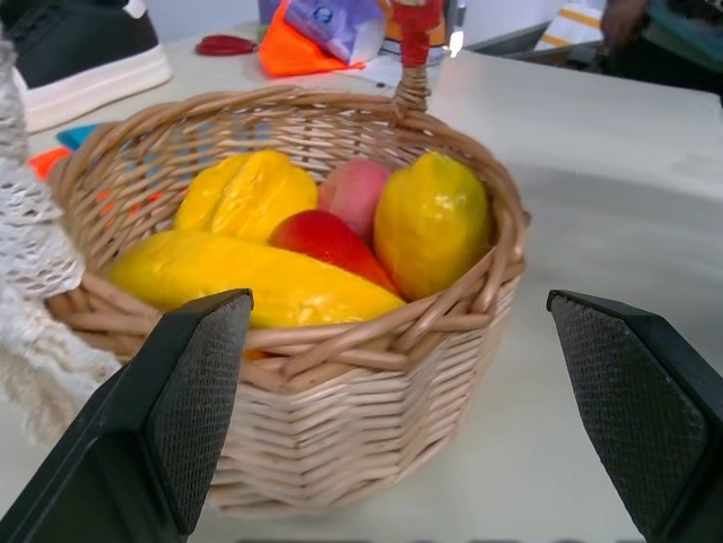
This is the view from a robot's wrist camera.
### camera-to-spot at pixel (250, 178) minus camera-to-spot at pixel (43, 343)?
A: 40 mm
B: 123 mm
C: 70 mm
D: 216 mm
B

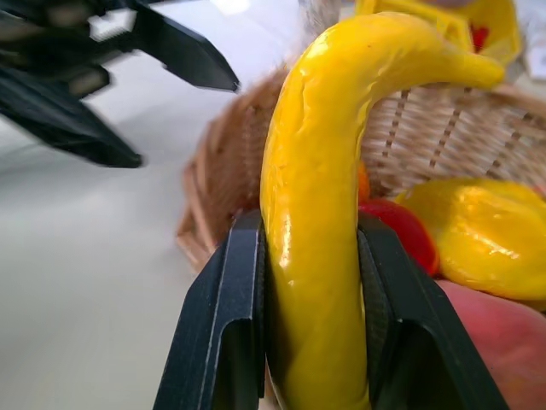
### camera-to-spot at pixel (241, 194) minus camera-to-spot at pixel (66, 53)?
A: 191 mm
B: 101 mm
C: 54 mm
C

